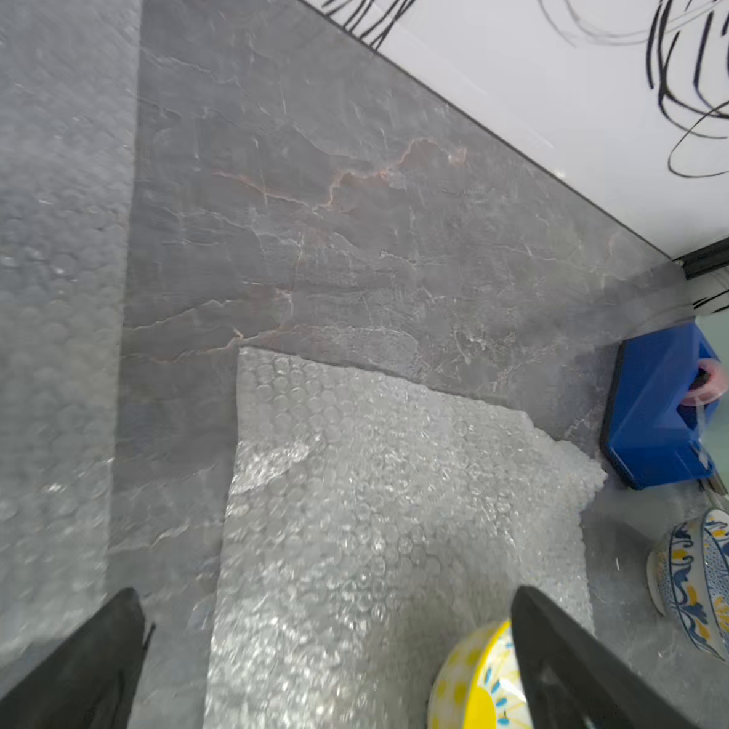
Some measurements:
Robot, how far forward along the gripper's axis is the bowl seen at (705,581) from your fingertips?
Answer:
14.9 centimeters
What's the left-right separation from the fingertips to the bowl seen at (705,581)?
Answer:
Right: 29.2 centimeters
My fingers vs the bubble wrap seen at (405,502): how far apart, left to right?
Answer:
Right: 4.9 centimeters
